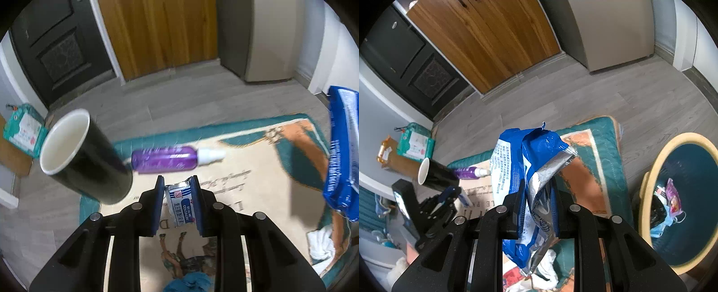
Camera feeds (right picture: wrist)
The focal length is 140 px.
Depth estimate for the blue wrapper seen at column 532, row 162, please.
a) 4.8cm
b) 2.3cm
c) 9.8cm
c) 9.8cm

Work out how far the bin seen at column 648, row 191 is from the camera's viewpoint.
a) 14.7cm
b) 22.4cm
a) 14.7cm

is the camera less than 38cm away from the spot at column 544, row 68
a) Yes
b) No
b) No

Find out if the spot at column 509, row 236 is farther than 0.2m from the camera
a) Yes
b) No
b) No

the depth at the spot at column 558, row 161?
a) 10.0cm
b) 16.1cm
a) 10.0cm

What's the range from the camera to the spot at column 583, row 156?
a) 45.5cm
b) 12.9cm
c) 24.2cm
c) 24.2cm

